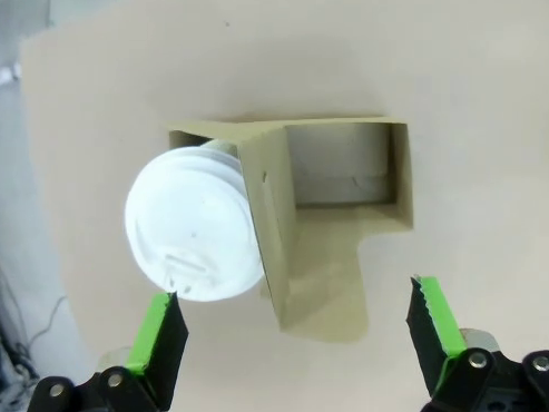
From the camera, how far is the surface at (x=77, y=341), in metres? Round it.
1.68 metres
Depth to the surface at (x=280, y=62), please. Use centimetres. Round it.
36 centimetres
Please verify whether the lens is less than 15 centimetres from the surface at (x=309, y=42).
no
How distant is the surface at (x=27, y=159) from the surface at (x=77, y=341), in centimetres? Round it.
86 centimetres
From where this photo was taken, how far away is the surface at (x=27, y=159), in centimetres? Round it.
151 centimetres
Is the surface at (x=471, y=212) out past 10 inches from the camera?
yes
